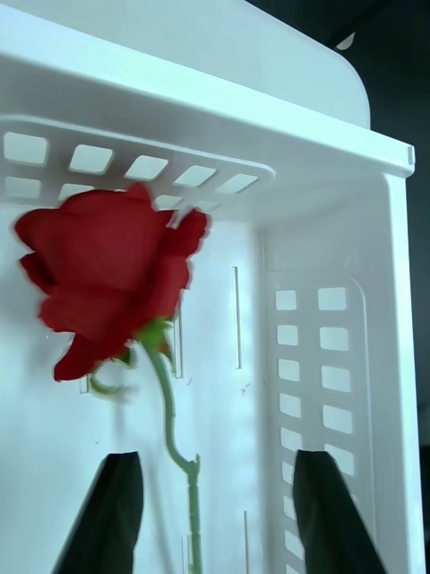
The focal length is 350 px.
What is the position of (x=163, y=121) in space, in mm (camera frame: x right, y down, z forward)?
(-17, -60, 127)

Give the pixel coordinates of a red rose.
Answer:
(108, 269)

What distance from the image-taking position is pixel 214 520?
24.0 cm

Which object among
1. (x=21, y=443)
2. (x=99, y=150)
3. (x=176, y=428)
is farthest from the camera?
(x=176, y=428)

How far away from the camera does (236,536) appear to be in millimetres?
247

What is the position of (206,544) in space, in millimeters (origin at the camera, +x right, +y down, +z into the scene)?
(-3, 174, 236)

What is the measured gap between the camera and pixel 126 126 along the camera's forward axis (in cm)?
12.8

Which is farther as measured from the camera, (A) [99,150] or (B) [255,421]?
(B) [255,421]

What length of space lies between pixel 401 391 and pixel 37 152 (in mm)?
206

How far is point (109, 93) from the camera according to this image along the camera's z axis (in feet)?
0.362

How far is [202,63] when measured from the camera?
0.258 meters

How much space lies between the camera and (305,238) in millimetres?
235

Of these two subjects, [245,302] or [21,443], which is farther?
[245,302]

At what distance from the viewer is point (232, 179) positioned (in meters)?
0.181

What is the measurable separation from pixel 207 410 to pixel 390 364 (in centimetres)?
12.0

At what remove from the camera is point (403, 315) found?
0.613ft

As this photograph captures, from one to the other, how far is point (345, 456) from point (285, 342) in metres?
0.080

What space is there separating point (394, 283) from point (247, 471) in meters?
0.168
